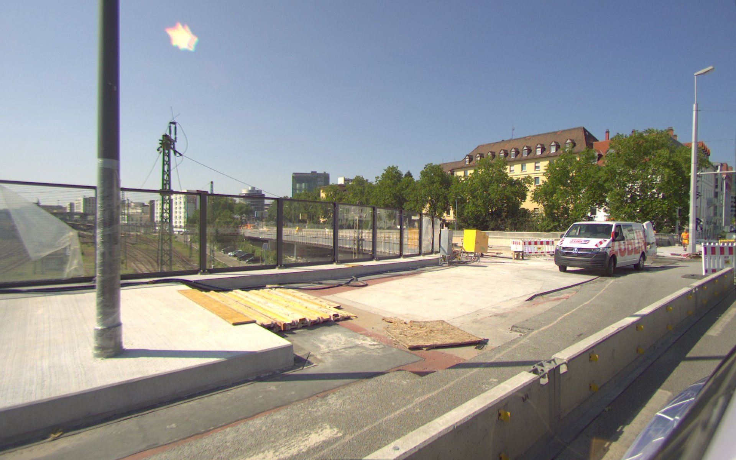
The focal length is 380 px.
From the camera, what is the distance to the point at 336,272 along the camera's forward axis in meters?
10.6

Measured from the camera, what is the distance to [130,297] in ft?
20.4

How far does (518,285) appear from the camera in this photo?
34.8 ft

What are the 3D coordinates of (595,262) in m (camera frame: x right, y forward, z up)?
(8.18, 13.38, -1.25)

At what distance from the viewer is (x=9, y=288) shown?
6590 millimetres

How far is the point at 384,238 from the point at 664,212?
136 ft

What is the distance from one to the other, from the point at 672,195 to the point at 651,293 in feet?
193

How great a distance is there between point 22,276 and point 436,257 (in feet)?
43.6

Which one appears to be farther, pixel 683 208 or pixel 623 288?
pixel 683 208

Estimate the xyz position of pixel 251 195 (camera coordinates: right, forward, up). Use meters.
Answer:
(-2.83, 9.61, 0.74)

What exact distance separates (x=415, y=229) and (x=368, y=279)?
955 centimetres

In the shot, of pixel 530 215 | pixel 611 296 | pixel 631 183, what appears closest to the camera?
pixel 611 296

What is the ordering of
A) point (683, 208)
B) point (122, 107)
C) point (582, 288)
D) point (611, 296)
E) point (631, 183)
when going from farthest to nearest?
point (631, 183)
point (683, 208)
point (582, 288)
point (611, 296)
point (122, 107)

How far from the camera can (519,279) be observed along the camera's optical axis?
38.9 feet

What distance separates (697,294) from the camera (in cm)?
647

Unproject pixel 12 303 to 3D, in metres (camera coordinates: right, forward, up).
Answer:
(-5.15, 5.59, -1.10)

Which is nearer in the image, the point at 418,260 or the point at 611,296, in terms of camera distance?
the point at 611,296

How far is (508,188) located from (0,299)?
7719 centimetres

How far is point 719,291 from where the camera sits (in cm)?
801

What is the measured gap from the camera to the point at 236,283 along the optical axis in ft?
28.3

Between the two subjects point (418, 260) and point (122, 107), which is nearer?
point (122, 107)

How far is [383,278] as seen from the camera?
35.5 feet

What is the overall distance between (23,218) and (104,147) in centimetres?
462
